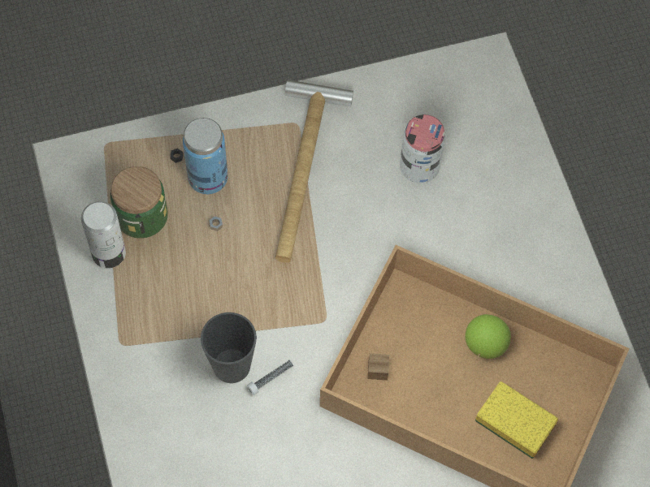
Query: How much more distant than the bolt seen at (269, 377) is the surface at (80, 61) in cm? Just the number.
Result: 134
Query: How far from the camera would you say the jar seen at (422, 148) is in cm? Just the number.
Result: 225
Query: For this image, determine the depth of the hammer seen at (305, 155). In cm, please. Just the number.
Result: 234
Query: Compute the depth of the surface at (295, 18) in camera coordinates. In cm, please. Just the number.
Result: 359
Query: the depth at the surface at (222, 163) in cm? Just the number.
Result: 226
